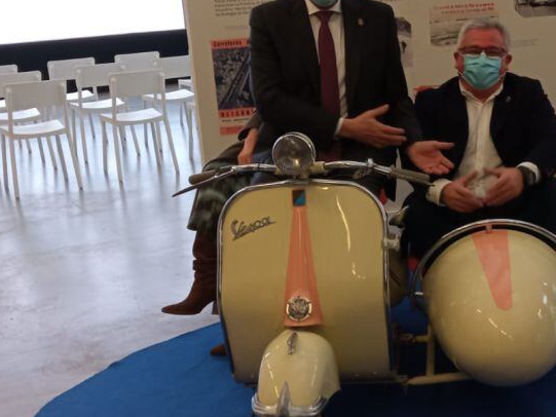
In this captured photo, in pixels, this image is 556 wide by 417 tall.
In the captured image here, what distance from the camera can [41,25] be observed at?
11.5 meters

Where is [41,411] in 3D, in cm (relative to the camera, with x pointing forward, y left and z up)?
(313, 84, -72)

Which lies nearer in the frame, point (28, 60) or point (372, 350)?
point (372, 350)

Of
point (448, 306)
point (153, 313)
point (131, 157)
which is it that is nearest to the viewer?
point (448, 306)

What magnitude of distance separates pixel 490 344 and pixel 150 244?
3.05 meters

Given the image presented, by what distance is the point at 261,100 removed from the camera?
3.09 meters

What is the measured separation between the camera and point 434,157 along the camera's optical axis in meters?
2.82

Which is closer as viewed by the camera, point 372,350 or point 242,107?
point 372,350

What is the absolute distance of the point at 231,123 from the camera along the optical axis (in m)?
4.46

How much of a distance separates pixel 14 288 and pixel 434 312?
106 inches

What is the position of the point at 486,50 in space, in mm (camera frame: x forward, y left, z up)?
(2897, -738, 559)

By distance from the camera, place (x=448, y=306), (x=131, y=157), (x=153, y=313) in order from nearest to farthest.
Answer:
(x=448, y=306), (x=153, y=313), (x=131, y=157)

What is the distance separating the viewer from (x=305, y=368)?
223 cm

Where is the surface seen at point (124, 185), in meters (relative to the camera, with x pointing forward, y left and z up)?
(6.68, 1.18, 0.18)

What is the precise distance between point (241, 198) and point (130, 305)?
66.1 inches

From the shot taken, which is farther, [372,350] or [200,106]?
[200,106]

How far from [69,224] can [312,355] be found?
3.71 m

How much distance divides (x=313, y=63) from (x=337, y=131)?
30 centimetres

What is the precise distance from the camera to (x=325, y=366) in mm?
2280

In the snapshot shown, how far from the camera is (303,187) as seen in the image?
8.37ft

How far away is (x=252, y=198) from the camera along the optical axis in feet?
8.51

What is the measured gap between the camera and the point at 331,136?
9.71 feet

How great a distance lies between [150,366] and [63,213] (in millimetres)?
2840
